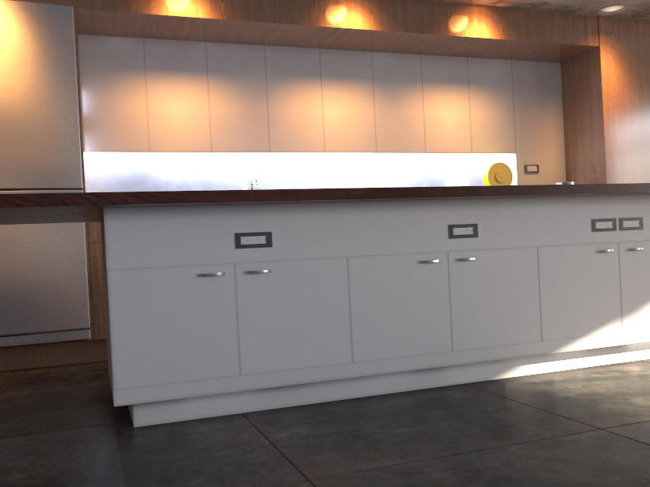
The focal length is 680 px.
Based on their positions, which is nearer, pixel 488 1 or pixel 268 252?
pixel 268 252

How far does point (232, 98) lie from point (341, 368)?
10.6 feet

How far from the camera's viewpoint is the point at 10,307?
4.51m

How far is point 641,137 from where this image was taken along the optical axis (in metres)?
6.32

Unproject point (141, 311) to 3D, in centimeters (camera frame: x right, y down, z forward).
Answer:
(-75, 28, 280)

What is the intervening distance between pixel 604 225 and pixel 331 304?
5.17ft

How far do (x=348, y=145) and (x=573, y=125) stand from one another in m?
2.31

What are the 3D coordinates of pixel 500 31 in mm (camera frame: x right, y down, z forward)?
(1508, -1830, 5863)

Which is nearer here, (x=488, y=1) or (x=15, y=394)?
(x=15, y=394)

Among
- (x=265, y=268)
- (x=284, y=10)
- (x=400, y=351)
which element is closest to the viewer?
(x=265, y=268)

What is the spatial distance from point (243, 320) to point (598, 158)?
179 inches

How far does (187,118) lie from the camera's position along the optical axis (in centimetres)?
553

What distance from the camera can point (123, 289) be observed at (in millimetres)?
2783

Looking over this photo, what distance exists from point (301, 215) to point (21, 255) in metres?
2.43

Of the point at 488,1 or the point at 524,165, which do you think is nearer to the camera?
the point at 488,1

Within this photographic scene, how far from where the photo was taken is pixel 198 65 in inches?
219

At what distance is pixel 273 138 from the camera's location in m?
5.75

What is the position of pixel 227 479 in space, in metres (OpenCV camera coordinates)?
(-0.30, 0.73, 2.10)

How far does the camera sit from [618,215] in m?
3.60

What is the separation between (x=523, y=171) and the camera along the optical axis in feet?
21.5

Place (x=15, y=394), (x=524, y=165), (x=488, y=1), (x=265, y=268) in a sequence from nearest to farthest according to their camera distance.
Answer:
(x=265, y=268)
(x=15, y=394)
(x=488, y=1)
(x=524, y=165)

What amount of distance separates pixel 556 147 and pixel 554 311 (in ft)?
12.0

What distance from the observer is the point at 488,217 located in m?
3.34
